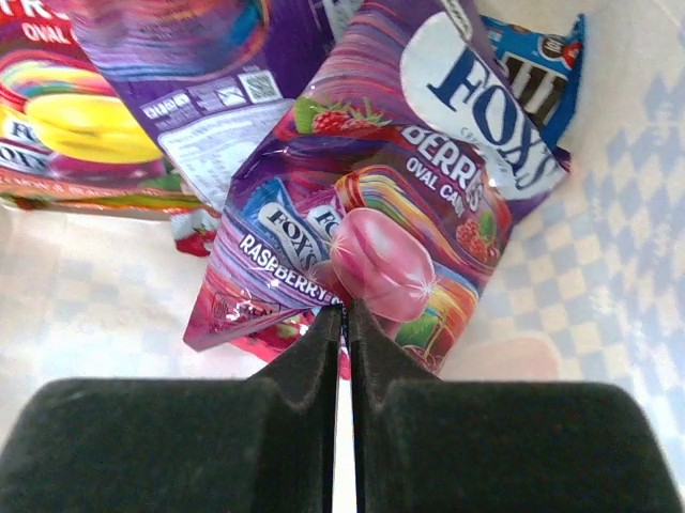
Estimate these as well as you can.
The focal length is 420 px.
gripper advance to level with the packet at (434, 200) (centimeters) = 3
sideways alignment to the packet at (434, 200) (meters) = 0.03 right
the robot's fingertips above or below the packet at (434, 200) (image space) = below
